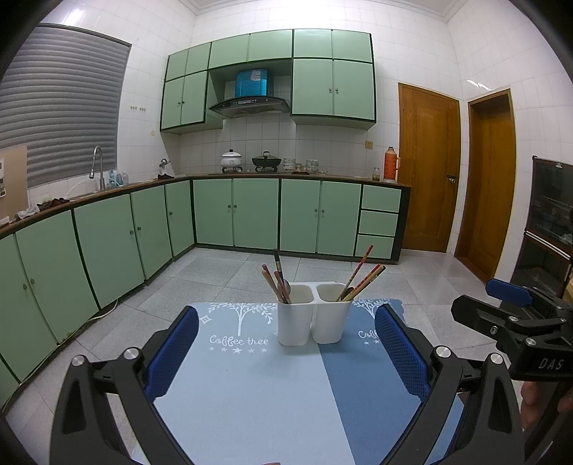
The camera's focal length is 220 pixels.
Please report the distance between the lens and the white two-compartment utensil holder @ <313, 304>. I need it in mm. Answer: ~397 mm
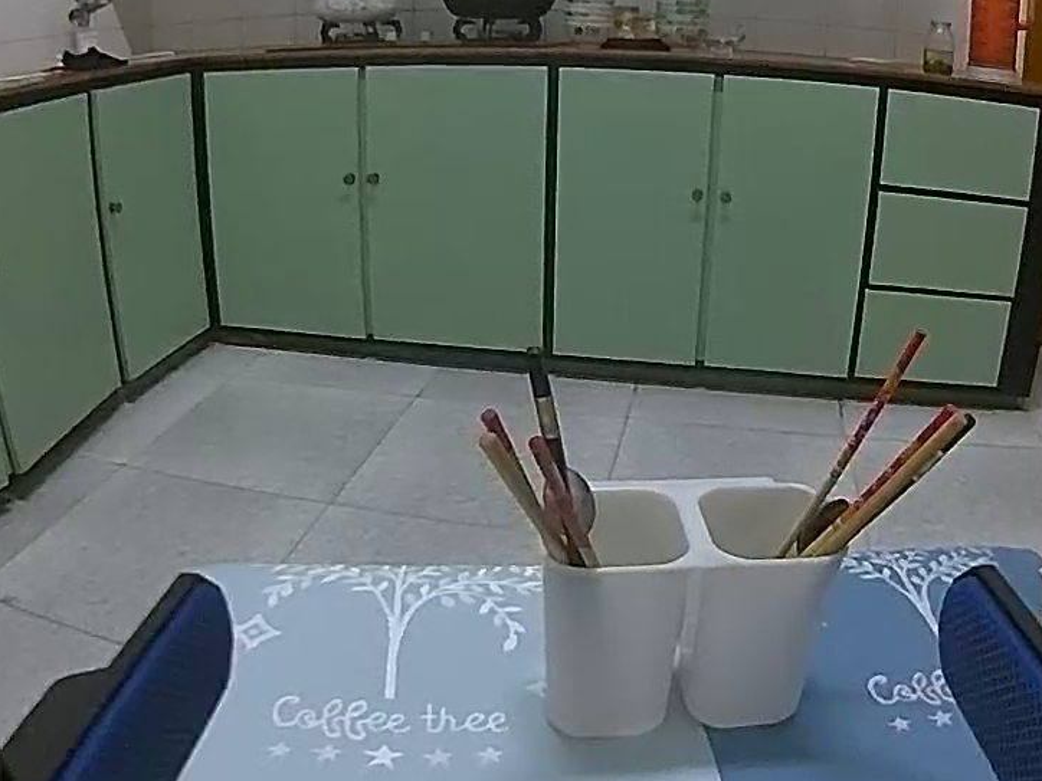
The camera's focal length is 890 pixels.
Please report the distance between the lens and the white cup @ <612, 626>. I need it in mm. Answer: ~409 mm
